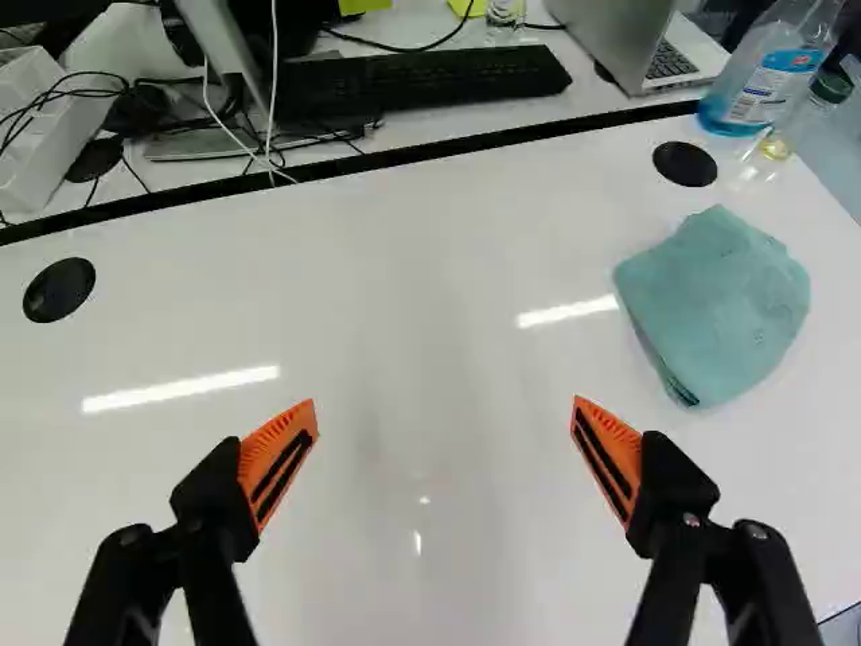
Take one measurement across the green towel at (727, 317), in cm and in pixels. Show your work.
Physical span ≈ 16.6 cm
Endpoints: (671, 236), (767, 375)
Span in the image = √((767 - 671)² + (375 - 236)²) = 169 px
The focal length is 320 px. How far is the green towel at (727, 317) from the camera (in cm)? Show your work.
Distance from the camera = focal length × physical span / span in the image = 320 × 16.6 / 169 = 31.4 cm
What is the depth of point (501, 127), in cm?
47.5
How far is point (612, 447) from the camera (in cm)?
13.5
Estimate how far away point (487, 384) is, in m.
0.33
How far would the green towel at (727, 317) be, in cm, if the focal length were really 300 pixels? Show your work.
Distance from the camera = focal length × physical span / span in the image = 300 × 16.6 / 169 = 29.5 cm
